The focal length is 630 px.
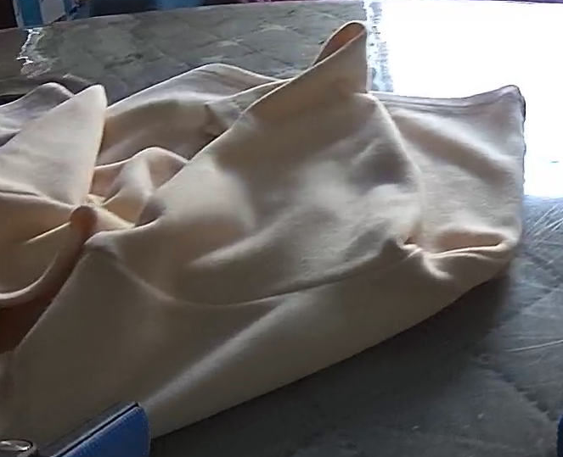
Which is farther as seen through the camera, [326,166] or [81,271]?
[326,166]

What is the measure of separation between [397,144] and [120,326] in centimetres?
15.1

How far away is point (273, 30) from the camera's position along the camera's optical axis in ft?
1.740

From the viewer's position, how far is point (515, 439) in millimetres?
169

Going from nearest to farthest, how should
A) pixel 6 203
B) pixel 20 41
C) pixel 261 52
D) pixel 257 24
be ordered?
pixel 6 203 < pixel 261 52 < pixel 257 24 < pixel 20 41

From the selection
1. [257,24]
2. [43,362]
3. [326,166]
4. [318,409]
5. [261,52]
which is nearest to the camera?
[43,362]

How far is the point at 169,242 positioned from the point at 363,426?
0.271 feet

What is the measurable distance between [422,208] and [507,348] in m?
0.069

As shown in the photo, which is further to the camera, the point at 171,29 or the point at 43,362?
the point at 171,29

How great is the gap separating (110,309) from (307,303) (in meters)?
0.063

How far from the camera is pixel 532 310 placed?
0.700 feet

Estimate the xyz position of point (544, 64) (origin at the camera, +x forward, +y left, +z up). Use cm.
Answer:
(41.8, -18.8, 12.1)

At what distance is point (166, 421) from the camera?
0.180m

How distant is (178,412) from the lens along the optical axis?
0.594 ft

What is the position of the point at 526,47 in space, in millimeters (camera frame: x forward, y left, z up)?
(451, -188, 144)

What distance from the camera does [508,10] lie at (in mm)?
542

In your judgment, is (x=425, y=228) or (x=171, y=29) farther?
(x=171, y=29)

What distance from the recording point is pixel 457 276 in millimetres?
210

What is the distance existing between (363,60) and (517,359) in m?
0.163

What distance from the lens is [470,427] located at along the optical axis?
0.175 m

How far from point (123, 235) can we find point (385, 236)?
8.8 cm

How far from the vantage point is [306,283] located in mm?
207

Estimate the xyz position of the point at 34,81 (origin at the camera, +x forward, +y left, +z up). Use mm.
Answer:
(501, 214, 126)
